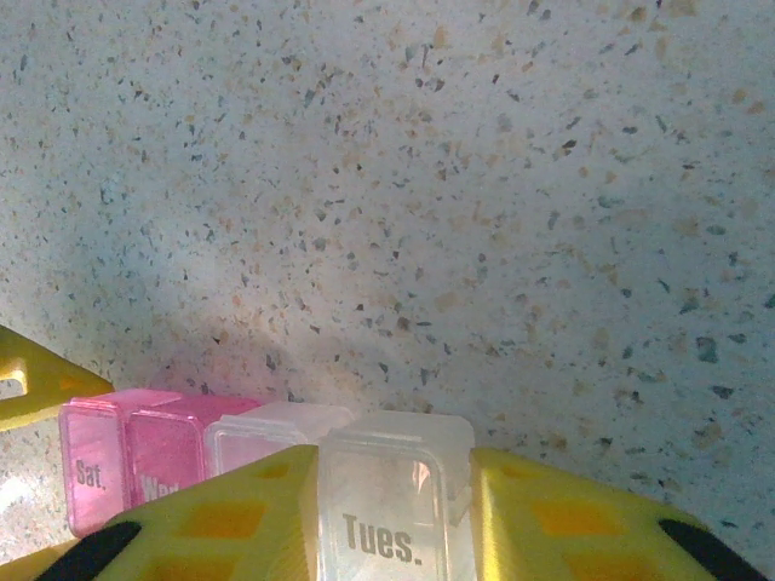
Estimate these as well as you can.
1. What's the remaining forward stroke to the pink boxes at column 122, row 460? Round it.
2cm.
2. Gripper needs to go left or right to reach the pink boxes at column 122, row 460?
Left.
